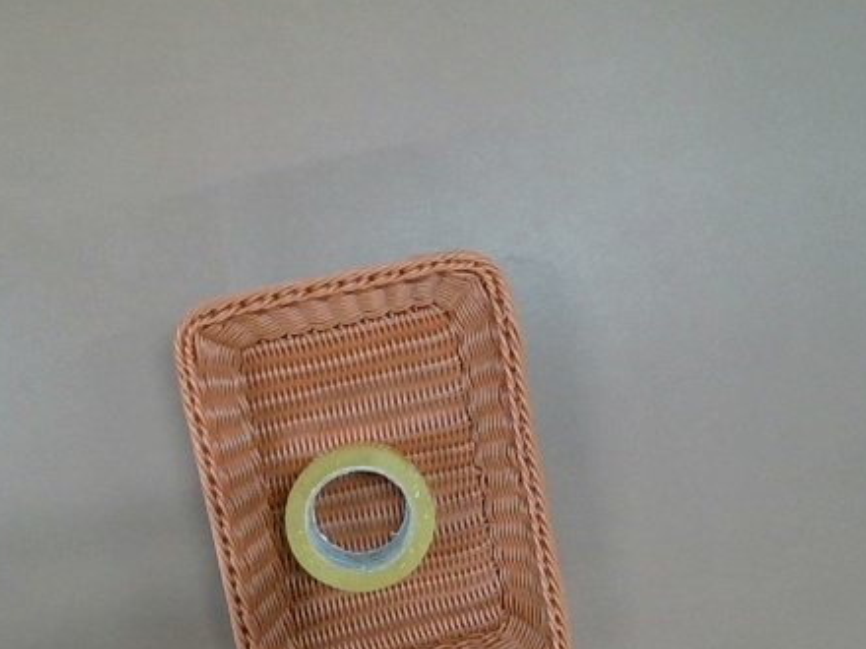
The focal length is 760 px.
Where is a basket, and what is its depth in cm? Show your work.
Pixel: (398, 354)
Edges: (216, 533), (540, 466)
Apparent size = √((540 − 216)² + (533 − 466)²) = 331 px
Actual size ≈ 24.3 cm
Depth = focal length × actual size / apparent size = 760 × 24.3 / 331 = 55.8 cm
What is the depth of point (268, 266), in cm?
59.8
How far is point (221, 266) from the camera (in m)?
0.598
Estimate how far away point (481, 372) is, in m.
0.581
